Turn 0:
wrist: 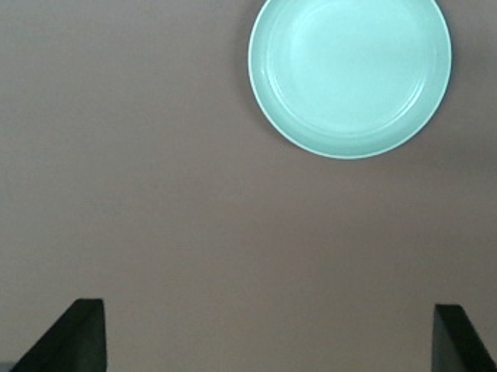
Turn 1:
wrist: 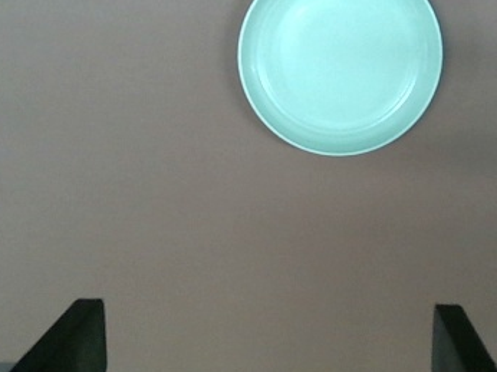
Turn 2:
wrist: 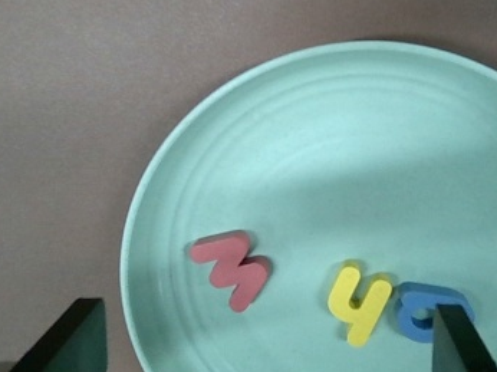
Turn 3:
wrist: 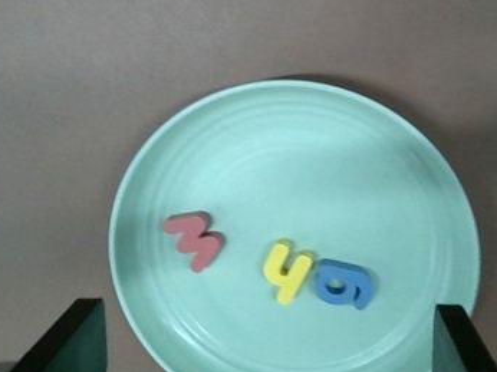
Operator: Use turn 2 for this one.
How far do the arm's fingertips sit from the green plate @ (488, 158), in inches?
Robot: 4.6in.
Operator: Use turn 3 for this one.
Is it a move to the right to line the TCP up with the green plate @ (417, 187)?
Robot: Yep.
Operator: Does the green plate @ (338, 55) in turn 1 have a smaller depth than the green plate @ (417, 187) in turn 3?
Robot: Nope.
